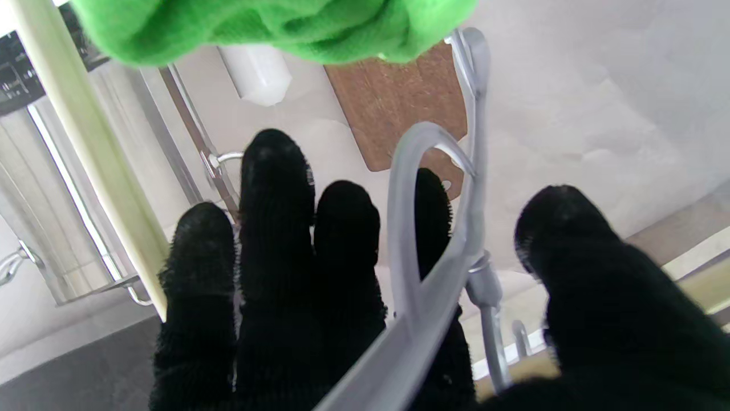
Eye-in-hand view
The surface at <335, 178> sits 37.6 cm from the camera.
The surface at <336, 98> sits 36.7 cm from the camera.
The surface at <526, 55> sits 38.2 cm from the camera.
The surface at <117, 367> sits 40.2 cm from the camera.
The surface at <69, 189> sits 37.7 cm from the camera.
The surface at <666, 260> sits 45.0 cm from the camera.
